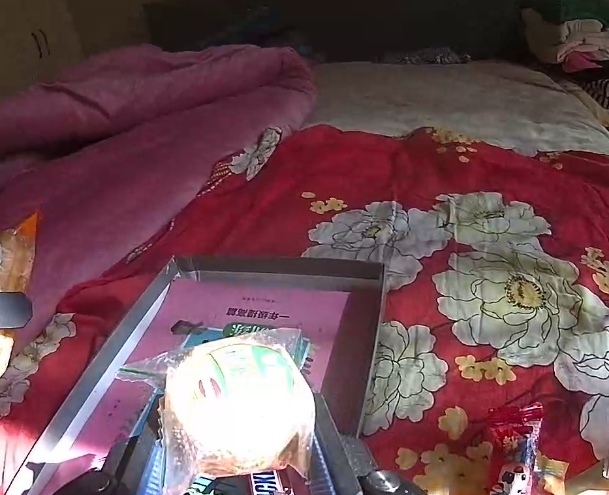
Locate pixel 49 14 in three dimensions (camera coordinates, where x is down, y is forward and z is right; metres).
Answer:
(-1.743, 2.054, -1.666)

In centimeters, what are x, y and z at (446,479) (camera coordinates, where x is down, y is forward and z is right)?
(13.7, 20.7, 9.4)

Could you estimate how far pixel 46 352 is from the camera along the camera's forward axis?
0.369 m

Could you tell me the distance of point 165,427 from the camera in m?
0.089

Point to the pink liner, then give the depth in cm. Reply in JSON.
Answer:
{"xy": [316, 319], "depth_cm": 34.6}

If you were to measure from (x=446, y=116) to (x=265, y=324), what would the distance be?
72.1cm

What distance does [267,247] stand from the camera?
1.490ft

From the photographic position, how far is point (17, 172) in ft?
2.252

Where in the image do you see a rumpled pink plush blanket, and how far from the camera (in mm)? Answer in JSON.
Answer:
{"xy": [115, 132], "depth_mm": 739}

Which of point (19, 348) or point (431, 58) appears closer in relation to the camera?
point (19, 348)

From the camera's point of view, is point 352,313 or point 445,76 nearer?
point 352,313

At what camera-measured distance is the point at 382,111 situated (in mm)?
937

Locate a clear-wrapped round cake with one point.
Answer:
(239, 407)

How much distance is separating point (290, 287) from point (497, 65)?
5.313 feet

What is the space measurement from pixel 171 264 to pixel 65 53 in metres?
2.754

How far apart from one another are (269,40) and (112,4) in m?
1.284

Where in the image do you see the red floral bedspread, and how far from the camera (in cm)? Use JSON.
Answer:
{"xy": [540, 185], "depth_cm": 50.7}

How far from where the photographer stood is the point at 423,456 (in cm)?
22.6

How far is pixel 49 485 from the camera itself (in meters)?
0.222

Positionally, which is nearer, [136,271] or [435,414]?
[435,414]

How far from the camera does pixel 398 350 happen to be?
310 millimetres
